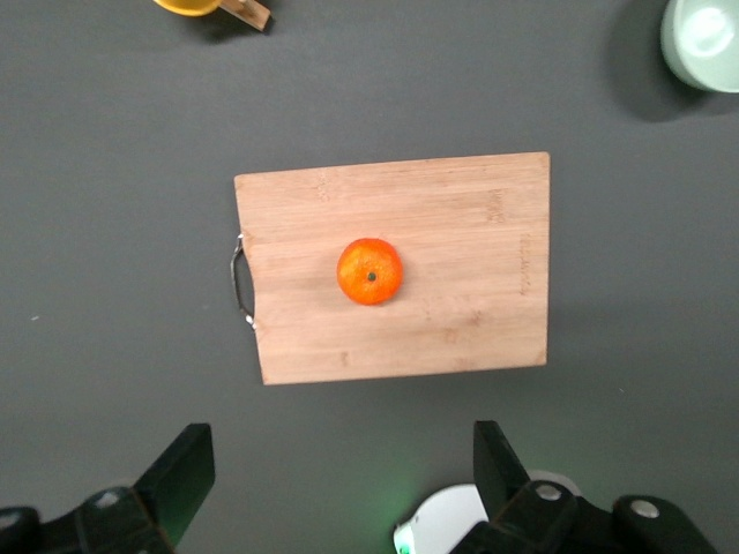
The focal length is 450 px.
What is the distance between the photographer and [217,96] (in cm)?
46.0

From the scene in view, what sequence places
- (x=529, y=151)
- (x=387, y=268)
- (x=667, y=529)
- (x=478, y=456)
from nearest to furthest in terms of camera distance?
(x=667, y=529)
(x=478, y=456)
(x=387, y=268)
(x=529, y=151)

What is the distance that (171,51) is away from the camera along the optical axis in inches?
17.71

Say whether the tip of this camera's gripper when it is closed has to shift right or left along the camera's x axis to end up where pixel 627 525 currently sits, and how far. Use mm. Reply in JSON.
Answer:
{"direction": "right", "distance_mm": 64}

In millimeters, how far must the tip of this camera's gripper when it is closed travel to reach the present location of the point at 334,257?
337

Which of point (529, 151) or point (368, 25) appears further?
point (529, 151)

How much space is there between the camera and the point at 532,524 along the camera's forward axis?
93 millimetres

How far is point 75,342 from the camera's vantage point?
1.701 ft

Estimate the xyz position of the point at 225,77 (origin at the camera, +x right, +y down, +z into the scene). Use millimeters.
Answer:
(-151, -209, 456)

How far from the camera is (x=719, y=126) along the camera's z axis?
0.473 meters

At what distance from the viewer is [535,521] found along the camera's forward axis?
3.74 inches

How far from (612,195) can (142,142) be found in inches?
20.05

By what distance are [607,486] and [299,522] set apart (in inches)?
15.77

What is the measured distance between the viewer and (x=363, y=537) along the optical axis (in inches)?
22.98

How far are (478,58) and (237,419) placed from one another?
0.490 metres

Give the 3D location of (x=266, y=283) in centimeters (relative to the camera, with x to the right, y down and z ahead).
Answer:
(-11.8, 0.2, 49.4)

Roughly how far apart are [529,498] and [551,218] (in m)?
0.437

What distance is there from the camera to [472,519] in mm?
527

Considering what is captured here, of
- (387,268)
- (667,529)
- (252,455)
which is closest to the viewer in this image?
(667,529)

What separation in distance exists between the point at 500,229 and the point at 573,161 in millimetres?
107

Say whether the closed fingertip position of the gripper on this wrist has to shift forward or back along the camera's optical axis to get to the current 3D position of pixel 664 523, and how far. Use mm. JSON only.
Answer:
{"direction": "back", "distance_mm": 72}

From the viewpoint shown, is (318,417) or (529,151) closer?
(529,151)

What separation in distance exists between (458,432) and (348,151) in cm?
35.8

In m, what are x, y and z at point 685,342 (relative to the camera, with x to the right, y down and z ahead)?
(0.372, 0.072, 0.528)

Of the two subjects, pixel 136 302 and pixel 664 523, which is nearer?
pixel 664 523

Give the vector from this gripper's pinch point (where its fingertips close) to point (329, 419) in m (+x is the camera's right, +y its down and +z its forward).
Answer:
(-0.042, 0.105, 0.380)

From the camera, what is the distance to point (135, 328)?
51.5 cm
